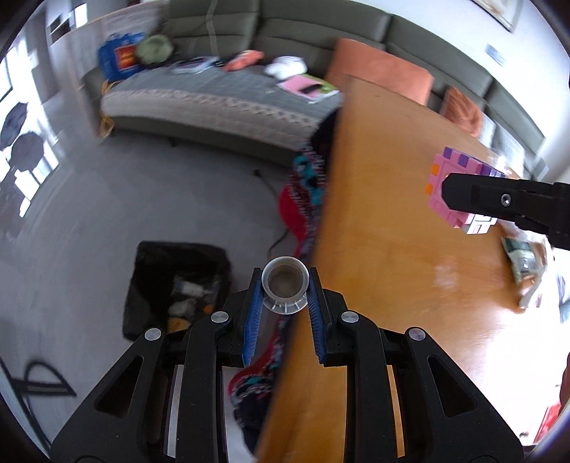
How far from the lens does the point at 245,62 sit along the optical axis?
3.038ft

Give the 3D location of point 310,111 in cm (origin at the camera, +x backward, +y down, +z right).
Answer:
(-76.2, -44.8, 9.3)

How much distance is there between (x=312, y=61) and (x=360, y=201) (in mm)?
1123

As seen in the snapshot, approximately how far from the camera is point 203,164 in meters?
1.11

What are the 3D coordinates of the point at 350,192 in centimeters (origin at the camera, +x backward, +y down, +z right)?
(-22.4, -3.7, 6.7)

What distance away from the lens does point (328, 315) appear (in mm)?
81

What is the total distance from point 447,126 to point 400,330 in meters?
0.53

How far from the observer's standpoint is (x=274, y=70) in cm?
86.3

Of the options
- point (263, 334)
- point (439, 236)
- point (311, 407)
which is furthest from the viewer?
point (263, 334)

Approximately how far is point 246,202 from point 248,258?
280mm

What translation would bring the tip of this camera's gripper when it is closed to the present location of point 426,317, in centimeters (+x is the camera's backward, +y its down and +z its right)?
(-3.4, 5.0, 13.2)

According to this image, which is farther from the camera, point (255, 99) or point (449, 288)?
point (255, 99)

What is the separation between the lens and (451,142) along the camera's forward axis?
0.36 m

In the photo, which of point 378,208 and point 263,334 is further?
point 263,334

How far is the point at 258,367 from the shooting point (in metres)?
0.53

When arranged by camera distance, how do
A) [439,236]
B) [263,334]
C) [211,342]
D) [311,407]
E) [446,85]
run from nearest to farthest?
[211,342]
[311,407]
[439,236]
[263,334]
[446,85]

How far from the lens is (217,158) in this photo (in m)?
1.14

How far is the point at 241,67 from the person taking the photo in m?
0.93

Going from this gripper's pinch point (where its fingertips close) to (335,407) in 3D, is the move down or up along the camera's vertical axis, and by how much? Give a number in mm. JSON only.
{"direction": "down", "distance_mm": 99}

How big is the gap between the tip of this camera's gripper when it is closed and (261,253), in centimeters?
77.8

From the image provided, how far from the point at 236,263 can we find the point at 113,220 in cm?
70.7

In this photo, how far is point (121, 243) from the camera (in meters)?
0.81

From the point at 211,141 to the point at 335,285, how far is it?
0.99 meters

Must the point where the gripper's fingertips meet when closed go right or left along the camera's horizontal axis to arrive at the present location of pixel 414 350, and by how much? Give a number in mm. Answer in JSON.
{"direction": "right", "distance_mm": 44}

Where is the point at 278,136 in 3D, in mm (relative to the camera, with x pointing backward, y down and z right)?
(-799, -352, -32)

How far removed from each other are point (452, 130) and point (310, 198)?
46.6cm
